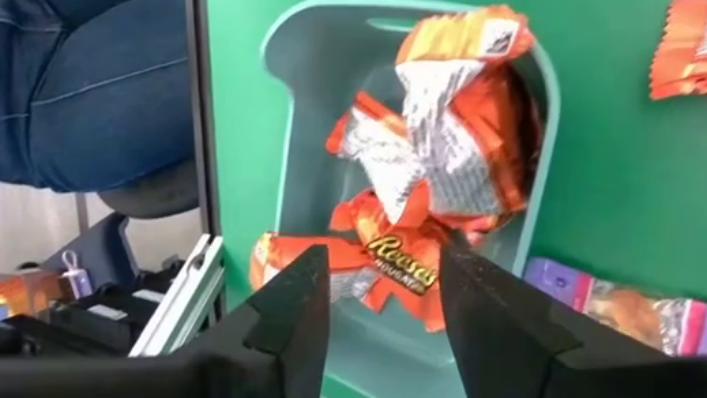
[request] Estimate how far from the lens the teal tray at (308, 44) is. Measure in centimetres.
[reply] 16.5 centimetres
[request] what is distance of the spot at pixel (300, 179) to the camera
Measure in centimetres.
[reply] 19.5 centimetres
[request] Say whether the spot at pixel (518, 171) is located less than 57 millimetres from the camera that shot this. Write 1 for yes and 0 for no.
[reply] 0
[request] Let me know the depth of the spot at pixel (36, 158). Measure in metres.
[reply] 0.546 metres
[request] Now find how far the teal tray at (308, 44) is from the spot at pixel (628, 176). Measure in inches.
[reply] 5.0 inches
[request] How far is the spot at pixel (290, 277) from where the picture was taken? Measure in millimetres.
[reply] 82 millimetres
